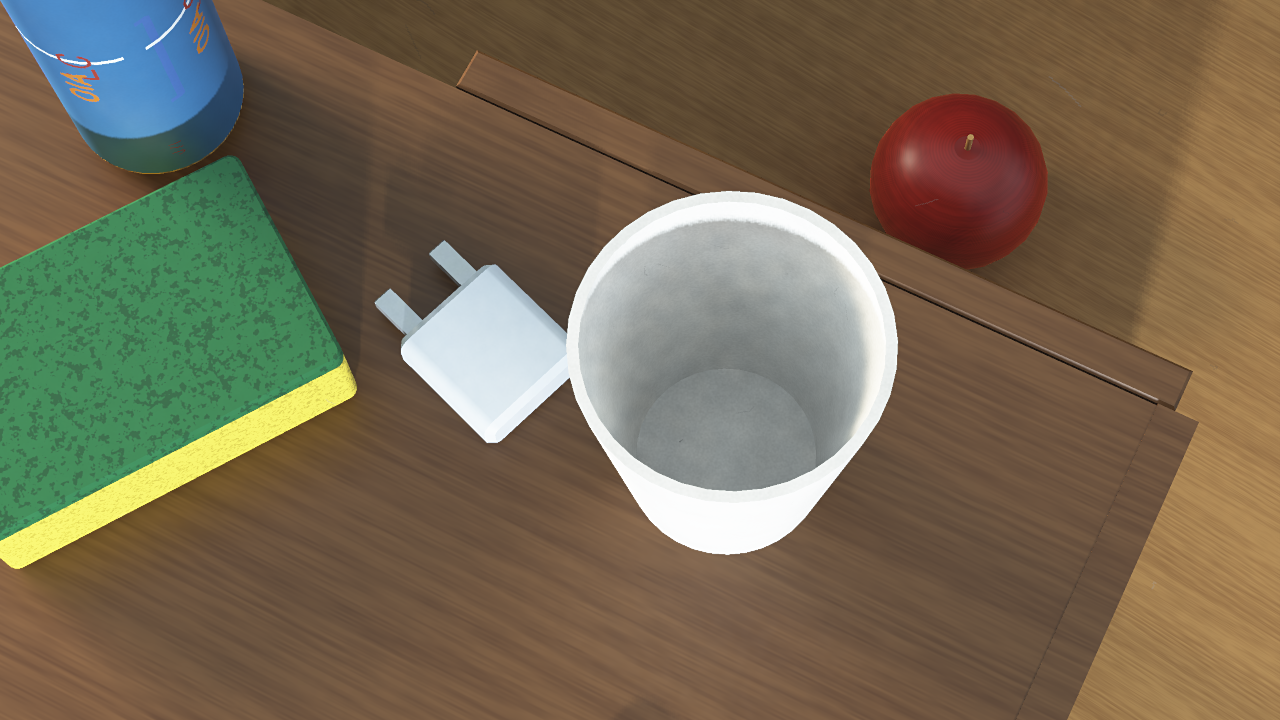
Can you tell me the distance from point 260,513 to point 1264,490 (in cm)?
45.1

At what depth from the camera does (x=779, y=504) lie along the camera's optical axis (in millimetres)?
568

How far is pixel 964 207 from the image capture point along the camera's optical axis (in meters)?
0.90

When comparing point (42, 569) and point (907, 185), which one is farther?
point (907, 185)

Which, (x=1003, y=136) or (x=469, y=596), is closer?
(x=469, y=596)

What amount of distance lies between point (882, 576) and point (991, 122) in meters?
0.31

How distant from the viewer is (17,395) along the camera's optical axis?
0.64 m

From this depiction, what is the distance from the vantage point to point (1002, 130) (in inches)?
35.68

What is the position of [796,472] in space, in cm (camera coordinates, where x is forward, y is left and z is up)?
(65.4, -4.5, -3.3)

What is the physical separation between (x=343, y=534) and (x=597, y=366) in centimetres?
10.8

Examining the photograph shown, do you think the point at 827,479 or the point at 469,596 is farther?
the point at 469,596

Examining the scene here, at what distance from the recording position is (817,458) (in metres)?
0.65

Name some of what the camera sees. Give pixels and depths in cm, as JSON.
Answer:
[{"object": "charger", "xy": [482, 346], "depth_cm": 65.8}]

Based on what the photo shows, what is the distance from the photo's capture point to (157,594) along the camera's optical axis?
650mm

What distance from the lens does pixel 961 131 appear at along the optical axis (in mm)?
904

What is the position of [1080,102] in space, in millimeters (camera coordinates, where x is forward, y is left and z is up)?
(980, -192, 112)

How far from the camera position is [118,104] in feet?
2.11

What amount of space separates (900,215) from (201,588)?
1.219 ft
